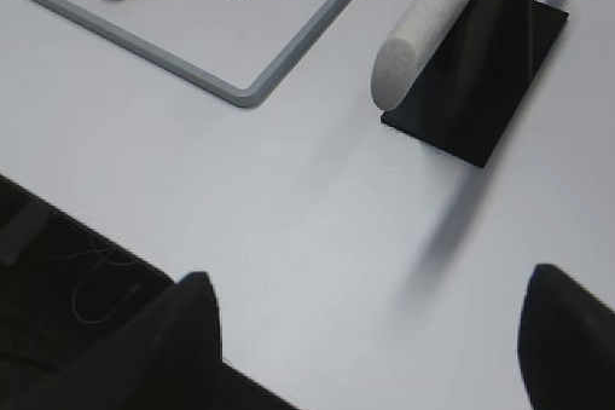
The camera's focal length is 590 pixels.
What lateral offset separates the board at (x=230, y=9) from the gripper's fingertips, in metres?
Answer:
0.10 metres to the left, approximately.
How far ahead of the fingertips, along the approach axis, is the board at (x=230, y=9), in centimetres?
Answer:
Something like 37 centimetres.
